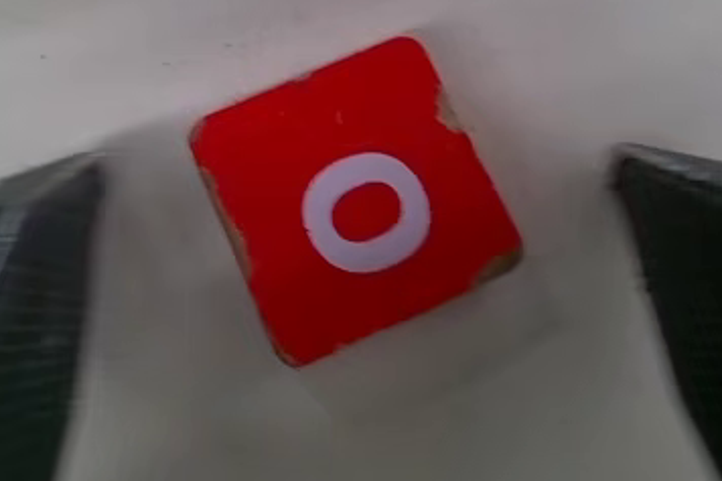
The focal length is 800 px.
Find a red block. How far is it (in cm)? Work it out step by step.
Position in the image: (355, 197)
Edge pixels: (302, 78), (409, 317)
Span in the image = √((409 - 302)² + (317 - 78)²) = 262 px
Actual span ≈ 3.2 cm
Distance from the camera = focal length · actual span / span in the image = 800 · 3.2 / 262 = 9.8 cm
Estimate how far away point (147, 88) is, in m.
0.108
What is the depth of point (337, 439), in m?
0.095
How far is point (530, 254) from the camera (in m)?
0.100
